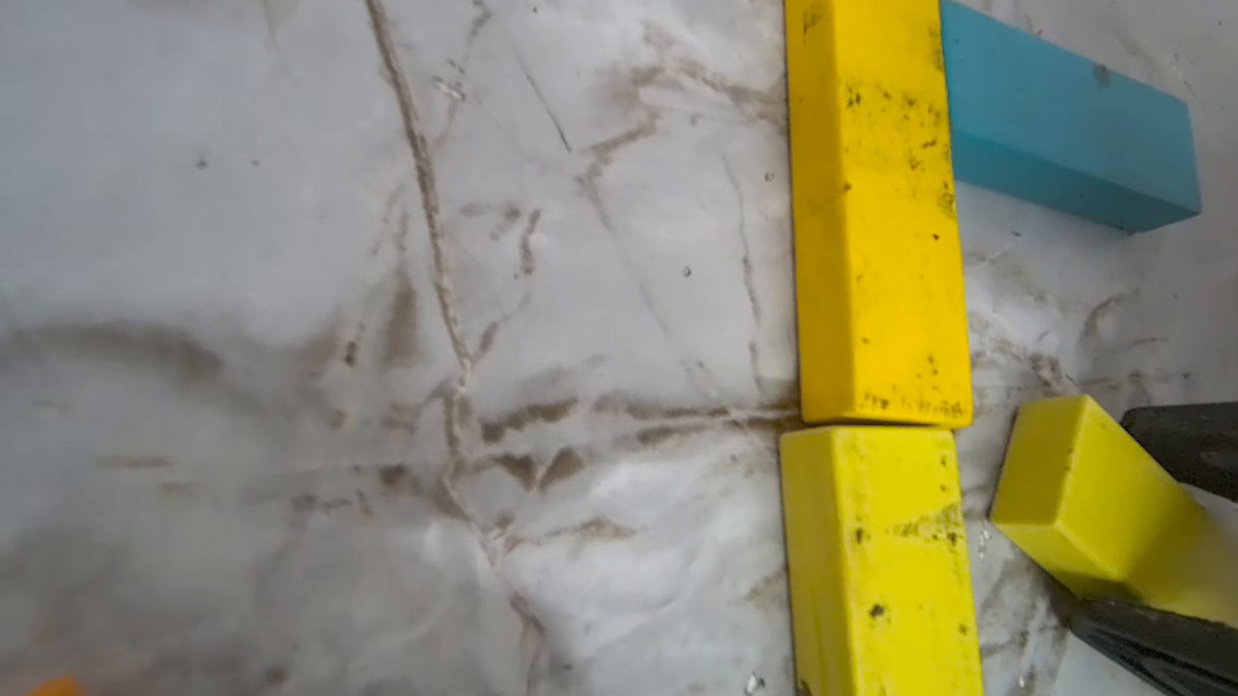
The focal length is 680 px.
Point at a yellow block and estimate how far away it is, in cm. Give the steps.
Location: (874, 211)
Endpoints: (793, 186), (952, 177)
Apparent size = sqrt((952 - 793)^2 + (186 - 177)^2) = 159 px
Real size: about 3.2 cm
Depth = focal length * real size / apparent size = 680 * 3.2 / 159 = 13.7 cm
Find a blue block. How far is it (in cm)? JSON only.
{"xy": [1076, 139], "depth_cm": 15.4}
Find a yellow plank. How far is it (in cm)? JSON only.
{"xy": [1096, 513], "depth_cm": 13.6}
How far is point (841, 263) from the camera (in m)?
0.122
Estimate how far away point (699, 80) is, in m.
0.133
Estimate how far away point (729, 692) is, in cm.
11.5
